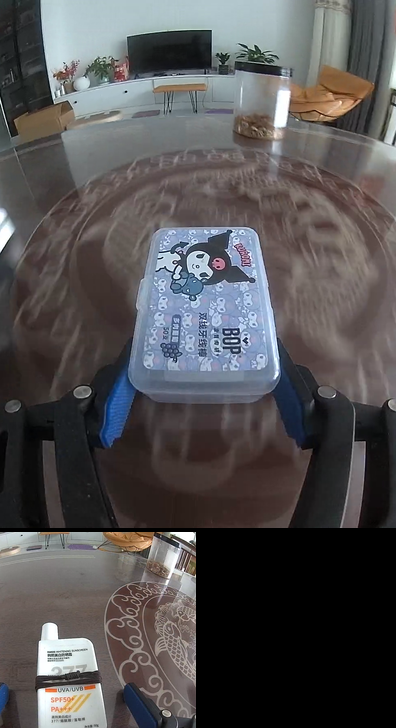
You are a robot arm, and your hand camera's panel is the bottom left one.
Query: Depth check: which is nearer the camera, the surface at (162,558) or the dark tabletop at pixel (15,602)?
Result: The dark tabletop at pixel (15,602) is closer.
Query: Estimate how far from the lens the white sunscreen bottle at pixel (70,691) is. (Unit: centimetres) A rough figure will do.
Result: 8 cm or so.
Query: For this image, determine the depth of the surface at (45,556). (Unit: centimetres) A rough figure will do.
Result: I'd say 30 cm.
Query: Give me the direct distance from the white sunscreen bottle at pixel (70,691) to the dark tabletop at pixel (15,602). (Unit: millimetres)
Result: The distance is about 156 mm.
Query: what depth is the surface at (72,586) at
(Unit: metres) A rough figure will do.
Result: The depth is 0.21 m.
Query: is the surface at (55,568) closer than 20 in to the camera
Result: yes
